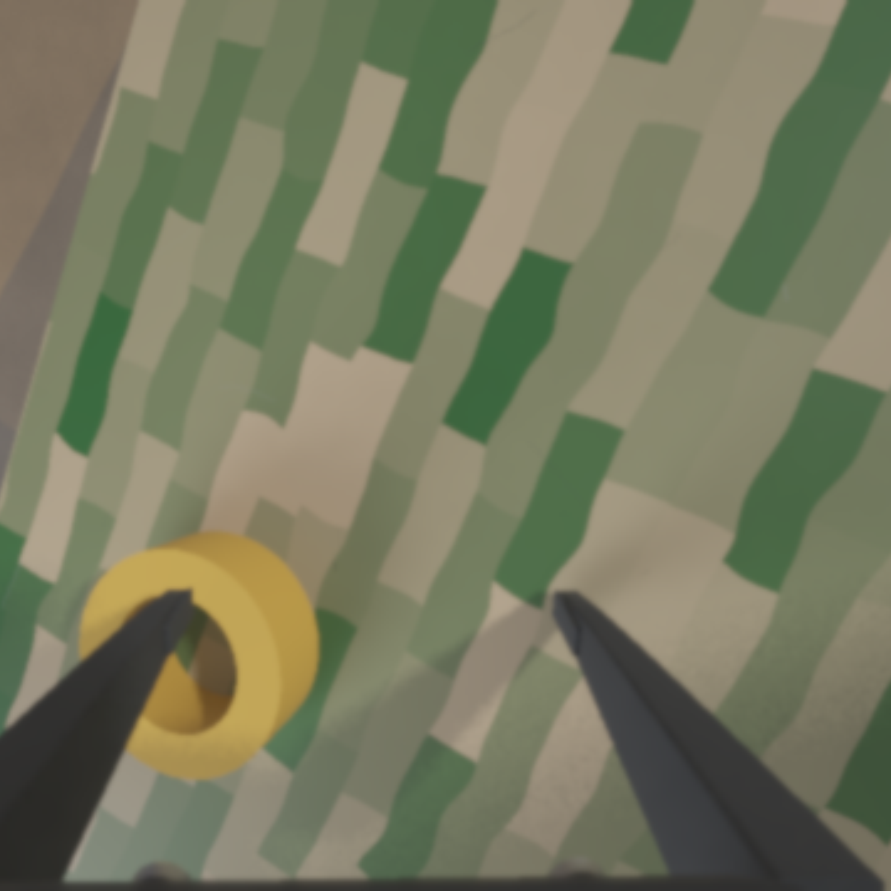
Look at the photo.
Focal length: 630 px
**Tell me how much farther the gripper must advance to line up with point (189,60). Use meters. Answer in a sentence.**
Projected onto the approach axis, the distance from the fingertips to point (189,60) comes to 0.052m.

**Lateral shift needed to align the end effector with the roll of tape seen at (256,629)? Use meters. Answer in a sentence.**
The lateral shift required before the jaws line up with the roll of tape is 0.025m to the left.

**Identify whether point (189,60) is left or right of the gripper in the image. Answer in a sentence.**
For alignment with point (189,60), the direction of travel is left.

